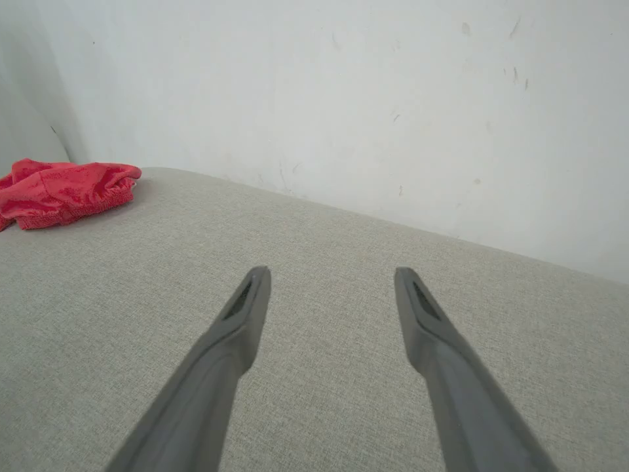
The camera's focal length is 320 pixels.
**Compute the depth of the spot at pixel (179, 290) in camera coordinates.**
31.7 cm

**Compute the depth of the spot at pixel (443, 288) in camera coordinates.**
32.7 cm

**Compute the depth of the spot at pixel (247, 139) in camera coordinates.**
70.9 cm

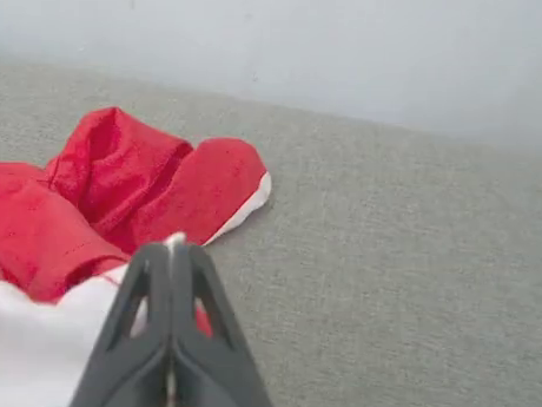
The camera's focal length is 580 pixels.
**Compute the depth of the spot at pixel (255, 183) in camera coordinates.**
32.7 cm

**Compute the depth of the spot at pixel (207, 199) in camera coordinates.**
30.9 cm

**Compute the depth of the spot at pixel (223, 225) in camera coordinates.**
30.9 cm

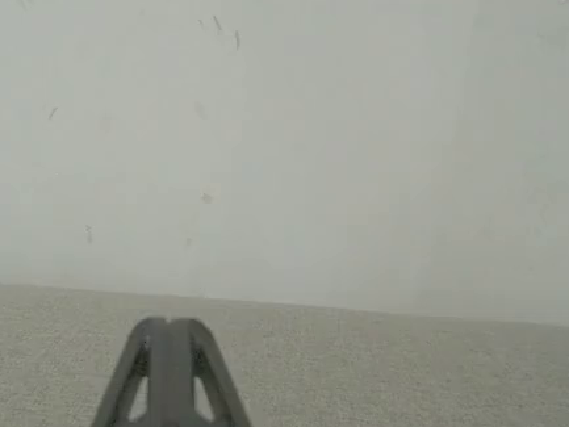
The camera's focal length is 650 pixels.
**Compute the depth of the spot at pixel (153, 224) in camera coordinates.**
65.3 cm

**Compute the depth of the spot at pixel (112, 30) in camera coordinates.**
58.4 cm

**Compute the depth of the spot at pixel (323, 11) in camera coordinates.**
57.6 cm

